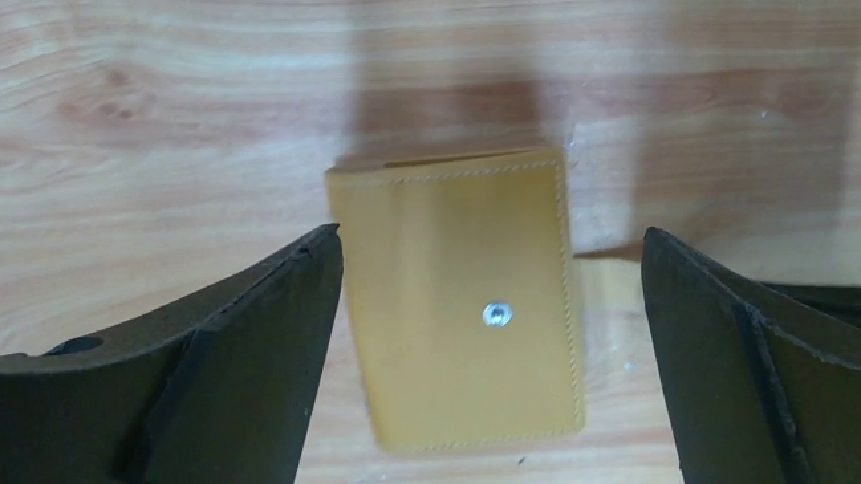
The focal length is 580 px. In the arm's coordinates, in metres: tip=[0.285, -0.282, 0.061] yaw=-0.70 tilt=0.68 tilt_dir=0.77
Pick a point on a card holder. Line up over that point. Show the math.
Card holder: at (459, 284)
Spot straight below the gripper: (482, 205)
Offset right in the picture ≈ -0.007 m
Offset up in the picture ≈ -0.027 m
Picture right, in the arm's axes = (cos(yaw), sin(yaw)) = (cos(-0.70), sin(-0.70)) = (0.765, -0.644)
Picture up, in the arm's axes = (-sin(yaw), cos(yaw)) = (0.644, 0.765)
Move = offset right × picture right + offset up × picture up = -0.007 × (0.765, -0.644) + (-0.027) × (0.644, 0.765) = (-0.023, -0.016) m
Goal = tip + move = (0.285, -0.282) + (-0.023, -0.016) = (0.262, -0.298) m
Length of the move = √((-0.023)² + (-0.016)²) = 0.028 m
Lined up already (within 0.02 m)? 0.028 ≥ 0.02, so no
